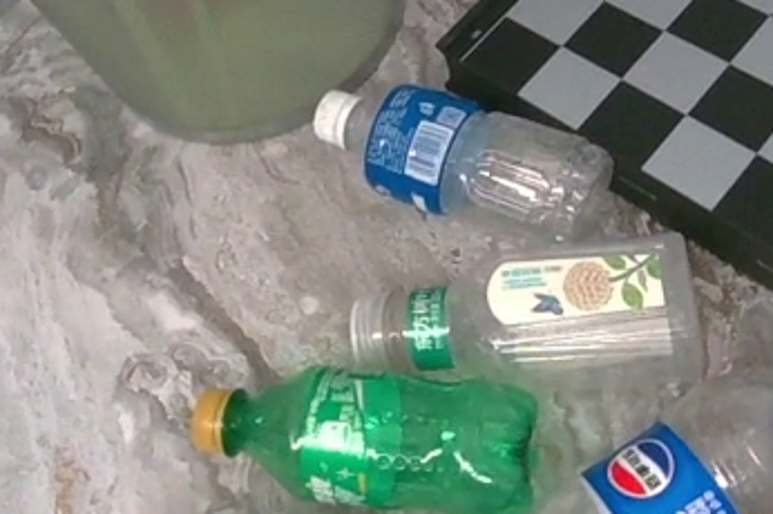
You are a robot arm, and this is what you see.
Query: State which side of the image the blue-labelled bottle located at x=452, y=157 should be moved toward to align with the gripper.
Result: left
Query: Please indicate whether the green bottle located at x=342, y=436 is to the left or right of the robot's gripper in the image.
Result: left
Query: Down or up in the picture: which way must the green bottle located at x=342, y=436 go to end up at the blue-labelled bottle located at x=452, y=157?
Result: up
